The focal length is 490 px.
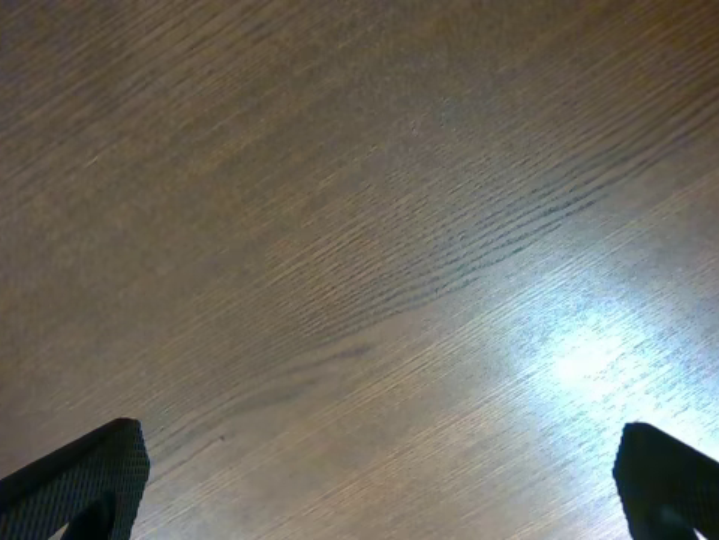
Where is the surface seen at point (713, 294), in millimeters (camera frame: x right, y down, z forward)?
(230, 16, 303)

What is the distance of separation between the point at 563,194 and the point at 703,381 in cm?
17.3

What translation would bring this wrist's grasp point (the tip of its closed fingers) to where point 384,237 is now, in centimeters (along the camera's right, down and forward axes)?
(1.0, -5.3, 18.1)

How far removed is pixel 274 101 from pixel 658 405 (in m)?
0.31

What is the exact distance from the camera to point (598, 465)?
1.086 ft

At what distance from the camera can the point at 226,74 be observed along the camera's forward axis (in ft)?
0.81

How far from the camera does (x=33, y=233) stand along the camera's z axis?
26.0cm

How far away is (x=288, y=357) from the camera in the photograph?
0.29 metres

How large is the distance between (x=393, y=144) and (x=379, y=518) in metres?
0.24

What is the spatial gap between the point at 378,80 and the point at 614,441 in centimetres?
28.4

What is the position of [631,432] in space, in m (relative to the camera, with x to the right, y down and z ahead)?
(0.051, 0.030, 0.088)

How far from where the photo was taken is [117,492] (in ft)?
0.29

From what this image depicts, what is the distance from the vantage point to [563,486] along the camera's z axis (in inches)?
13.12

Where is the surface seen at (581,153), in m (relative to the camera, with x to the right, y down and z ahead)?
(0.128, -0.067, 0.272)

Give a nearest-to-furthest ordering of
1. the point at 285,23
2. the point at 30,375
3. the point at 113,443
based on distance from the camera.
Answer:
the point at 113,443 → the point at 285,23 → the point at 30,375

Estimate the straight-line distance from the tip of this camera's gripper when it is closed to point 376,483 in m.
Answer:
0.25

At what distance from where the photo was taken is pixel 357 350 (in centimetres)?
29.3

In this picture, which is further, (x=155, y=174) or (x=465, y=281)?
(x=465, y=281)

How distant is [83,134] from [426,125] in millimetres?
176

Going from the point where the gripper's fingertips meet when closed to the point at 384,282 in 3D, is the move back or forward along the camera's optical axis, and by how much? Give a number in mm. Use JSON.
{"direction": "forward", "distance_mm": 188}

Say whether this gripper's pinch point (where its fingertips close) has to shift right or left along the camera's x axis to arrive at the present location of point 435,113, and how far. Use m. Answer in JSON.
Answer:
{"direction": "right", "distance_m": 0.037}

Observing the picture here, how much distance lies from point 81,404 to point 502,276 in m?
0.26

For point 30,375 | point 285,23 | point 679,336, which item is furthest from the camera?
point 679,336

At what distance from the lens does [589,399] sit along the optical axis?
1.036 feet

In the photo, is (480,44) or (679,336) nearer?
(480,44)

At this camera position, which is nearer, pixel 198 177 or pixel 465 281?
pixel 198 177

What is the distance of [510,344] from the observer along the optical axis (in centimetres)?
30.0
